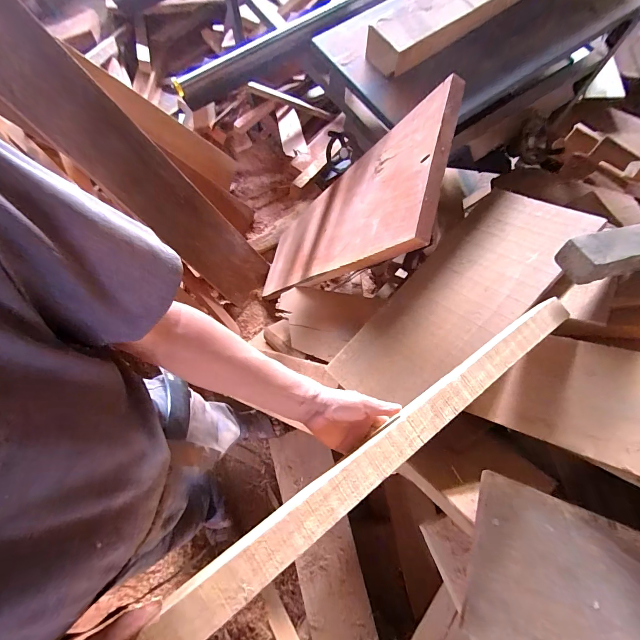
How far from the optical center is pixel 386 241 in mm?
619

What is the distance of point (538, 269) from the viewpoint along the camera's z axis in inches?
27.63

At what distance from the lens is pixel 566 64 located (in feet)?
3.242

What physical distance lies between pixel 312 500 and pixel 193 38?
7.728ft

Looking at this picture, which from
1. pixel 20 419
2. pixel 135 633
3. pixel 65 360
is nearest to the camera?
pixel 20 419

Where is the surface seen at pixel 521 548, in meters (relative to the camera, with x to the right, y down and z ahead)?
(0.335, 0.380, 0.562)

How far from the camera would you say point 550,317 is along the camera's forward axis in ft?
2.031

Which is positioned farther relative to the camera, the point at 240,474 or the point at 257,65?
the point at 240,474

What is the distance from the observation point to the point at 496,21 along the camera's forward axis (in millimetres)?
863

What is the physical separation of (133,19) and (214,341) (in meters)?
2.010

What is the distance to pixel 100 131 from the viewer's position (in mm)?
1104

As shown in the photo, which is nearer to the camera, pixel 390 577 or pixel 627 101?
pixel 390 577

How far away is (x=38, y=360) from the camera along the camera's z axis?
22.0cm

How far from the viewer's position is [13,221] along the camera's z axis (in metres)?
0.181

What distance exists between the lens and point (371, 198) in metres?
0.737

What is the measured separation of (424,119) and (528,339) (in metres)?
0.447

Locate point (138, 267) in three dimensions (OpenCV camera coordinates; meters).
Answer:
(-0.149, -0.044, 0.279)

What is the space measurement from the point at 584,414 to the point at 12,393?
29.64 inches

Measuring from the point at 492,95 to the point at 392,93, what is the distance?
249mm

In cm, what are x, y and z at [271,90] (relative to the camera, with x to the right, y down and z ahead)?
(-20.1, -95.2, 140.1)

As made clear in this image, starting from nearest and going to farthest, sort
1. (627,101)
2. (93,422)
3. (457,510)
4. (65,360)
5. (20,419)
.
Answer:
(20,419), (65,360), (93,422), (457,510), (627,101)

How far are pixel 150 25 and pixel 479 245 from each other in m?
2.312

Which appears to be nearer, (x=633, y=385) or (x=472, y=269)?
(x=633, y=385)
